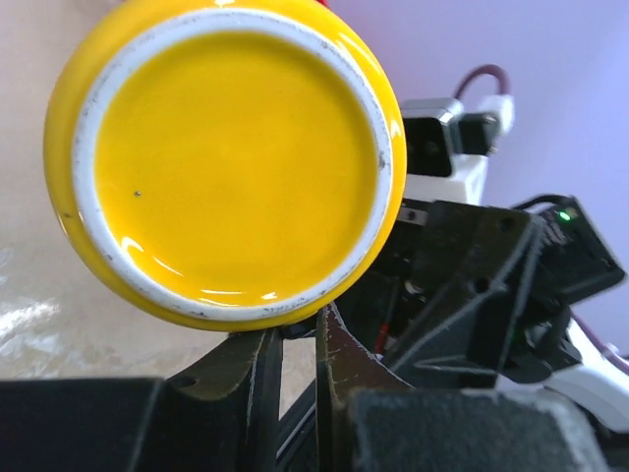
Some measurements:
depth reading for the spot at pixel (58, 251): 15.5 in
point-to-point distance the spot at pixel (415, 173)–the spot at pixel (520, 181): 21.1 in
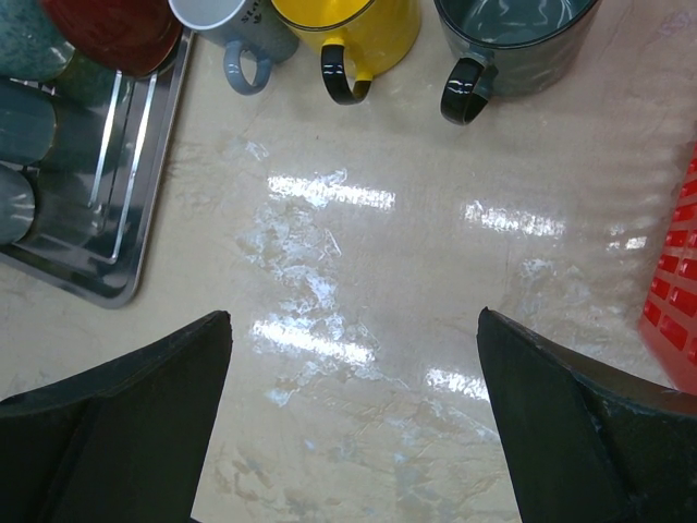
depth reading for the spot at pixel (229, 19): 10.6 in
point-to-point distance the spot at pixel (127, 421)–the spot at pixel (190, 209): 13.2 in
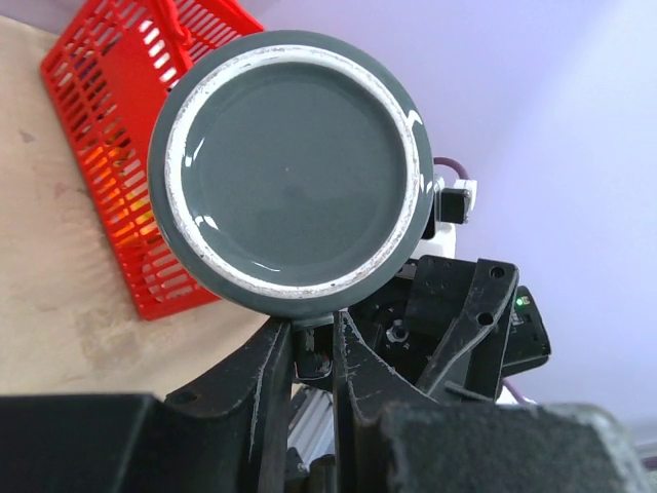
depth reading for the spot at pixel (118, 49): 18.5 in
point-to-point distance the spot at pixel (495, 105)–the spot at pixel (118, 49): 22.7 in
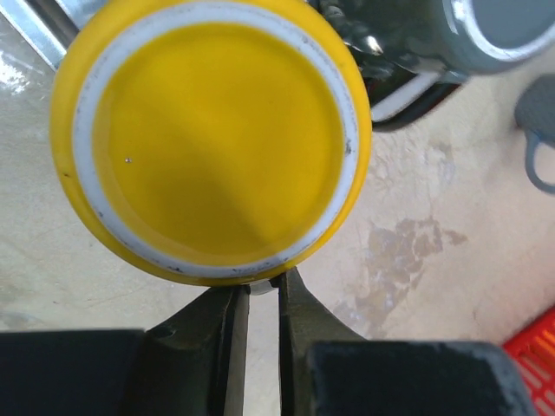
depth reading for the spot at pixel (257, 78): 3.0 in
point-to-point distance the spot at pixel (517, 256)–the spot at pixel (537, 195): 3.0 in
